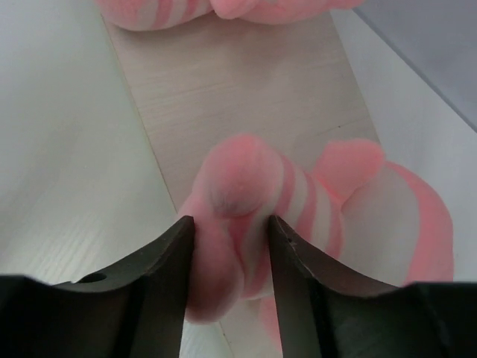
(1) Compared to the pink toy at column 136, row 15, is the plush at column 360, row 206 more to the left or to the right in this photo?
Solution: right
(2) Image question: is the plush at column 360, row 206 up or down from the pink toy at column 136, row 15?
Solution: down
